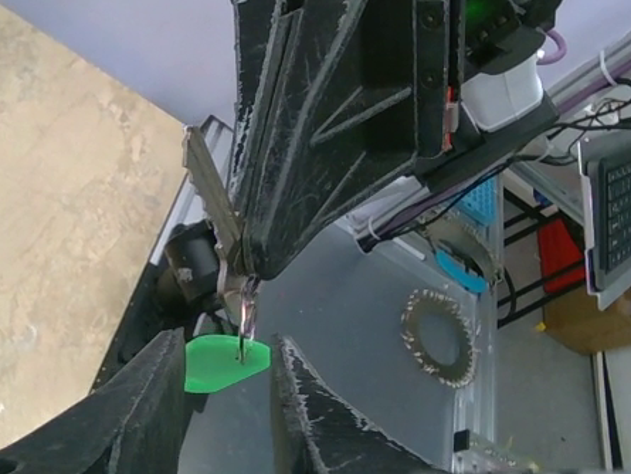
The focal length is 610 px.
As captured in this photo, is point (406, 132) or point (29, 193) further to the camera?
point (29, 193)

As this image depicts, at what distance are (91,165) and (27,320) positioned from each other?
0.720ft

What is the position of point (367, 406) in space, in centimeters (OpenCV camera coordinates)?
(6.9, 22.9, 83.2)

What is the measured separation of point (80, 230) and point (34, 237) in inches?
2.12

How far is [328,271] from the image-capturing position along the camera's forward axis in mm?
903

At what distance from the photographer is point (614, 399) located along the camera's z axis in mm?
2725

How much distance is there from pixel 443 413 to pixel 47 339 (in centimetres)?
57.7

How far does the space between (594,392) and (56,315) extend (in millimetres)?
2727

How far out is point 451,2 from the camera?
0.19m

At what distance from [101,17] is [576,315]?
2.43 metres

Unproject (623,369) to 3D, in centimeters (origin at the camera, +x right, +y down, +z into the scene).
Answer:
(132.8, 57.7, 276.1)

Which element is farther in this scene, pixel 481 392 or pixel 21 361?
pixel 481 392

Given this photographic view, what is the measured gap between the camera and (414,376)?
91.3cm

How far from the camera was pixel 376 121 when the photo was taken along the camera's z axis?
0.19m

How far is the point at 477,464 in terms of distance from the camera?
89.3 centimetres

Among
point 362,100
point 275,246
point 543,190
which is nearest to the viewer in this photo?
point 275,246

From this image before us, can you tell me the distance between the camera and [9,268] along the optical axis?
61.5 centimetres

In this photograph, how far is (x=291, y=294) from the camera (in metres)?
0.84

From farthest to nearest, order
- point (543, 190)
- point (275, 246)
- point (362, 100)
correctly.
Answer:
1. point (543, 190)
2. point (362, 100)
3. point (275, 246)

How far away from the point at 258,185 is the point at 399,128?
0.06 metres

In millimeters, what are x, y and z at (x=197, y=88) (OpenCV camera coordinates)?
(-168, -210, 852)

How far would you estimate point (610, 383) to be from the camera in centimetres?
277.4

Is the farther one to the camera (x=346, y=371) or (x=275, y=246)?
(x=346, y=371)
